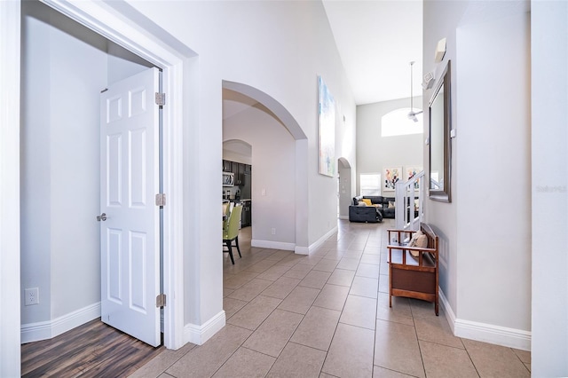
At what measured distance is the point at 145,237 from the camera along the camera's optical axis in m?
1.82

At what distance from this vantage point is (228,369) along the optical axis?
1.55 m

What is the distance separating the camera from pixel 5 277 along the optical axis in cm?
99

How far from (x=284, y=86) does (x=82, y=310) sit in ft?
10.8

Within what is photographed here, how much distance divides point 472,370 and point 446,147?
1.72 meters

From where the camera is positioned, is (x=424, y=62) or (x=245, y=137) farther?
(x=245, y=137)

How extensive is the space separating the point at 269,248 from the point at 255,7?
3.89m

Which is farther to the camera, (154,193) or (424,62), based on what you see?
(424,62)

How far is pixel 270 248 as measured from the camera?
484 cm

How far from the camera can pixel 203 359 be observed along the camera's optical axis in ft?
5.40

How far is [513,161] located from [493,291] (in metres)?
0.99

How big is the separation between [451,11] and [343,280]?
9.90 ft

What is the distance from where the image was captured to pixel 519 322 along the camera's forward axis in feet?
5.70

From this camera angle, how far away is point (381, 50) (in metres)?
6.77

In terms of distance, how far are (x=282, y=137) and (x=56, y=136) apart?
3.38 metres

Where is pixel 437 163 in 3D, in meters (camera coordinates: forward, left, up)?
(2.61, -1.69, 0.28)

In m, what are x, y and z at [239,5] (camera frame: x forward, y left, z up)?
(2.29, 0.43, 1.78)

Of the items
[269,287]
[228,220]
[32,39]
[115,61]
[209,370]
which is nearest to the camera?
[209,370]

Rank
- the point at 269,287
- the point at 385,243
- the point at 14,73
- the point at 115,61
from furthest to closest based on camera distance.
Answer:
the point at 385,243 → the point at 269,287 → the point at 115,61 → the point at 14,73

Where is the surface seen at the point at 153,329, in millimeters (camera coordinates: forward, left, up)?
(1788, 982, -1063)

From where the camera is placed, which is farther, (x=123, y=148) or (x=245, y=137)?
(x=245, y=137)

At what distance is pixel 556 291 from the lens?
1057 millimetres

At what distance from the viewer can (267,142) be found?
16.0 ft
